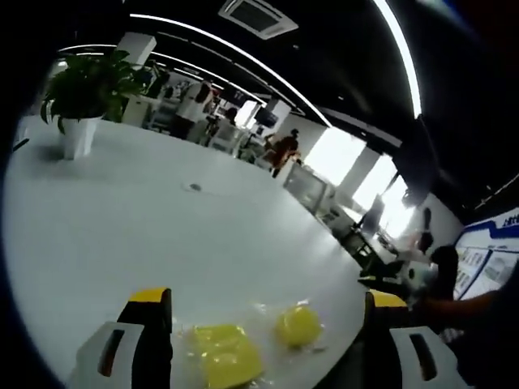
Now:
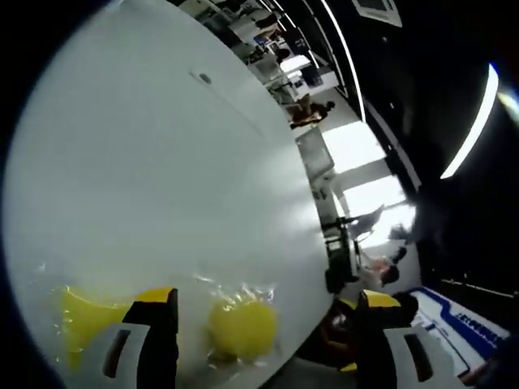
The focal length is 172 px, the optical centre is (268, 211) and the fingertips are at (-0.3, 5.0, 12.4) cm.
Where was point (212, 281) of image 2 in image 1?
[265, 305]
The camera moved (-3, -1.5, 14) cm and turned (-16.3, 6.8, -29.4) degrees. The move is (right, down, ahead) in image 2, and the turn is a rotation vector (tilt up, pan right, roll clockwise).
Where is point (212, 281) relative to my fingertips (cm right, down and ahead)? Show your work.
Match in image 1: (265, 305)
Lens distortion: too large to triangulate
Depth ~ 17.8 cm
Right of the camera ~ -6.5 cm
Down from the camera ~ 8.0 cm
Offset = (right, down, depth) - fingertips = (-6.5, 8.0, 17.8) - (-0.3, 5.0, 12.4) = (-6.2, 3.0, 5.4) cm
If I closed now, would that point be between the fingertips? no
